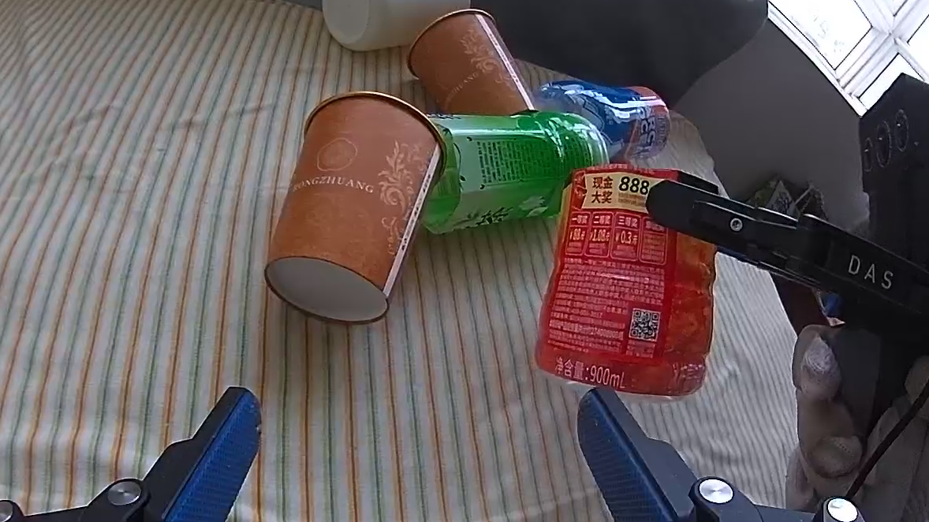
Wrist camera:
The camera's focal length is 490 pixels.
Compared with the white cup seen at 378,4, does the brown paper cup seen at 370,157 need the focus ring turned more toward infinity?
no
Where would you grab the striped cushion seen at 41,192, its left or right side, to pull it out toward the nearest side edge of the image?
left
